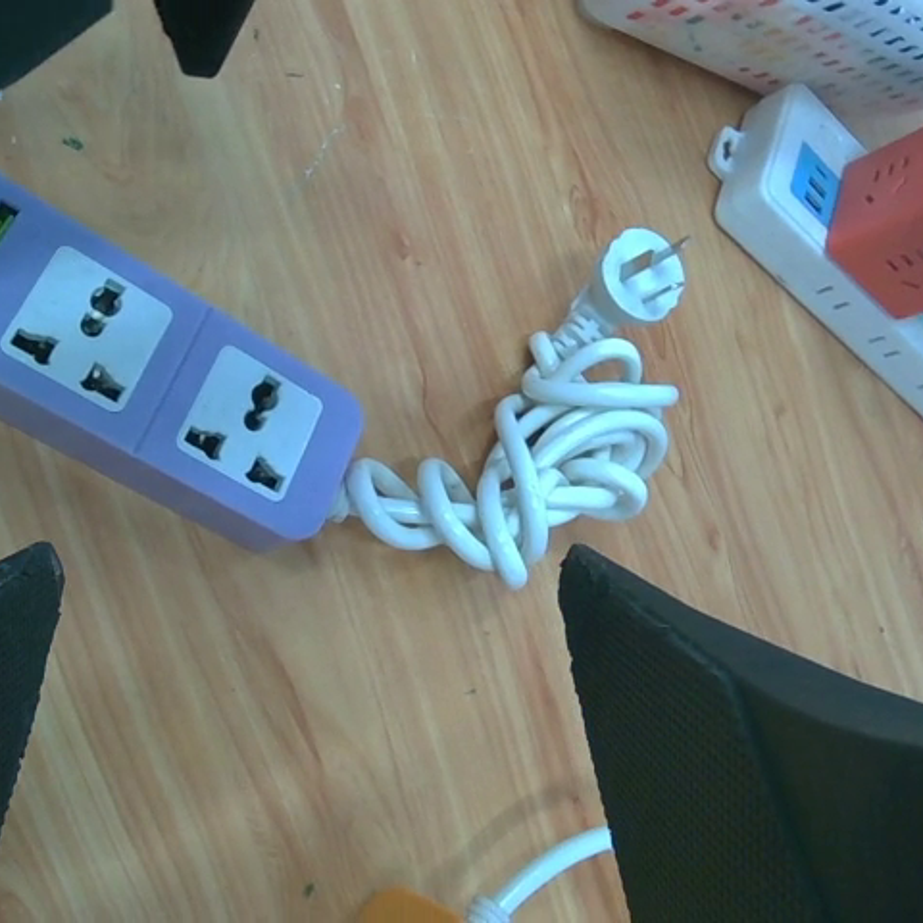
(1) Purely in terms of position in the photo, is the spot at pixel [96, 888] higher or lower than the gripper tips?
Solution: Lower
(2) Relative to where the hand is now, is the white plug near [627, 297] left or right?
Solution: Right
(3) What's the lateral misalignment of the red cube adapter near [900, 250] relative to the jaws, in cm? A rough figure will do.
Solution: Right by 25 cm
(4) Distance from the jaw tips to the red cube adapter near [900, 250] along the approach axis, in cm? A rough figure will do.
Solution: Approx. 22 cm
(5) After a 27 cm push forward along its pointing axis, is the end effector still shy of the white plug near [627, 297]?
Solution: No
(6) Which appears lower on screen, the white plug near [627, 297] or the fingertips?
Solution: The fingertips
